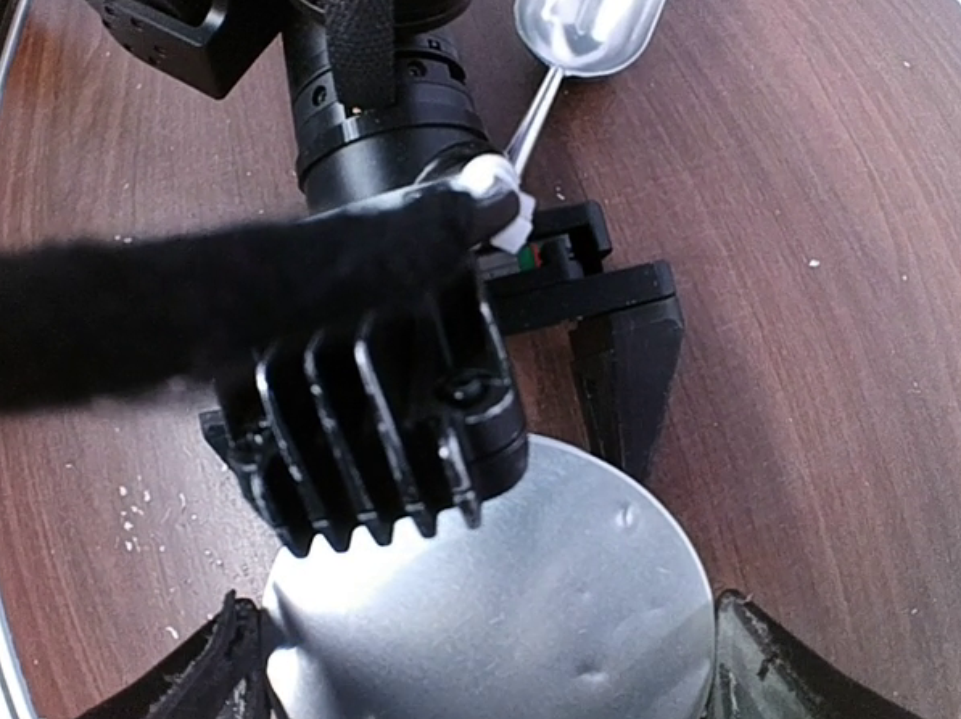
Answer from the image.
Aligning the TCP with the metal scoop at pixel (586, 10) requires a shift to the right.
Measured against the claw, the round metal lid at pixel (560, 616) lies right.
In the pointing direction, the distance still to close between the jaws and the metal scoop at pixel (586, 10) is 18 centimeters.
